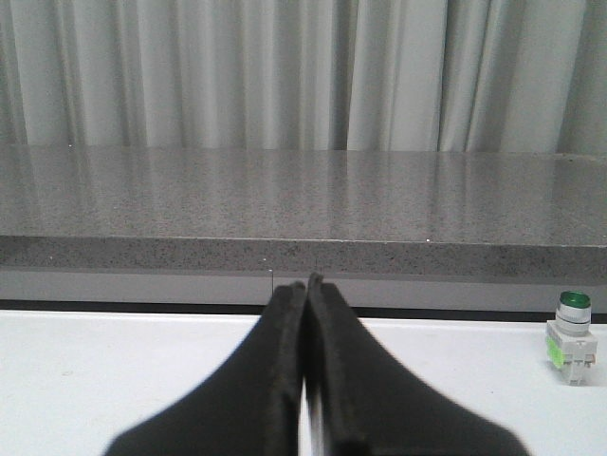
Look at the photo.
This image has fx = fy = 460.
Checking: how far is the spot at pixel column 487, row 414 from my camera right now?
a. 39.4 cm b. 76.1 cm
a.
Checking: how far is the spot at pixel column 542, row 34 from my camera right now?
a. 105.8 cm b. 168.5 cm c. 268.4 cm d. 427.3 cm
a.
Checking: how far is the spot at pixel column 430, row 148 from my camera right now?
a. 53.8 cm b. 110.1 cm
b.
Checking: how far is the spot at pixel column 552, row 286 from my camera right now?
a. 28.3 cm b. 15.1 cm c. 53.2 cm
c.
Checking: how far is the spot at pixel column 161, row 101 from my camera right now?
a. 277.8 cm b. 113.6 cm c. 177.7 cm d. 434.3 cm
b.
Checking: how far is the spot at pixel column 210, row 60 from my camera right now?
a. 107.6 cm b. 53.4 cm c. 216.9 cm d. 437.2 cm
a.
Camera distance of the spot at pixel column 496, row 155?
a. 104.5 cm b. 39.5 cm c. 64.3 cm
a.
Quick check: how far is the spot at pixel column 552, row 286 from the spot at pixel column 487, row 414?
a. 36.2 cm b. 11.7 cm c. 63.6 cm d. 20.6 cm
d.
